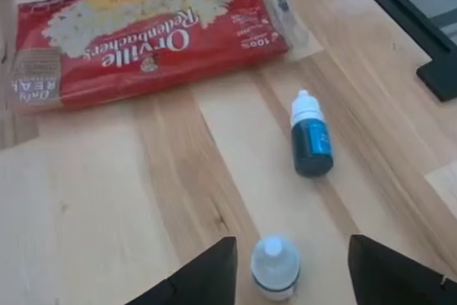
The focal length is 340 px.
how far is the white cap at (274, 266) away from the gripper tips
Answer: 22mm.
